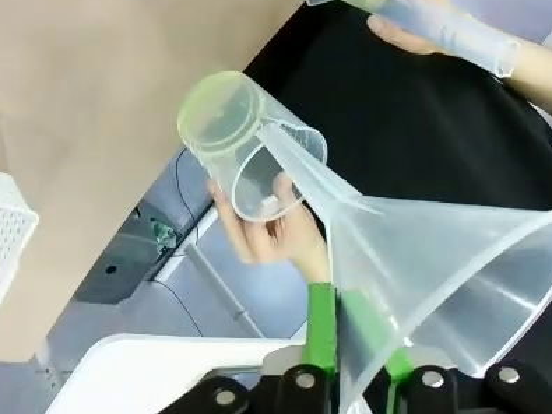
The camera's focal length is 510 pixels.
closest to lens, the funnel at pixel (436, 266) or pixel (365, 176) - the funnel at pixel (436, 266)
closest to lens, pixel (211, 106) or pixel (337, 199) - pixel (337, 199)
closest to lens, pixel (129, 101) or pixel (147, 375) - pixel (129, 101)
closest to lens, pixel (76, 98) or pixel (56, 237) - pixel (76, 98)
